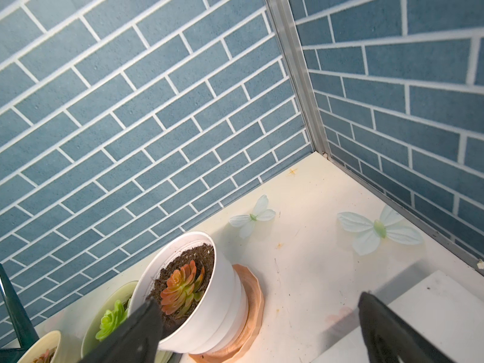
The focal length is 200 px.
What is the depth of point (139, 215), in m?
0.51
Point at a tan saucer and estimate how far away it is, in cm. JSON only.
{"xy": [234, 349], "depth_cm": 27.9}
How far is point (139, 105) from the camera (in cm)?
40.1
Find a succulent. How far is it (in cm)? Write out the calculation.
Location: (115, 316)
Edges: (96, 333), (123, 307)
Size in the image = √((123 − 96)² + (333 − 307)²) = 37 px
Real size ≈ 5.5 cm
Distance = focal length × real size / size in the image = 200 × 5.5 / 37 = 29.7 cm
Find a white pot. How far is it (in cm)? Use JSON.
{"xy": [214, 324], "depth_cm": 23.1}
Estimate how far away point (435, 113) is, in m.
0.22
